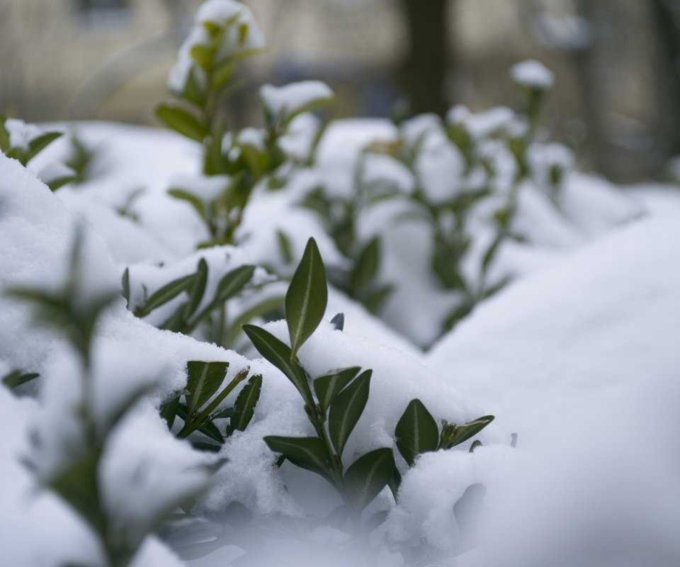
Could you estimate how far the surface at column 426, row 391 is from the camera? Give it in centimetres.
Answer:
25.8 cm.
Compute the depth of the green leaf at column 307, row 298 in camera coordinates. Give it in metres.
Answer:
0.248 m.
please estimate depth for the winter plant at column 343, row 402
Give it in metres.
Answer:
0.245 m.
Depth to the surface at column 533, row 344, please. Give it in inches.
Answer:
12.7 in.
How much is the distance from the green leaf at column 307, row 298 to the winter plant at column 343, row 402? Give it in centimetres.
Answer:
2.5 cm.
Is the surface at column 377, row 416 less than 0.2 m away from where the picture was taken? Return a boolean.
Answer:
False
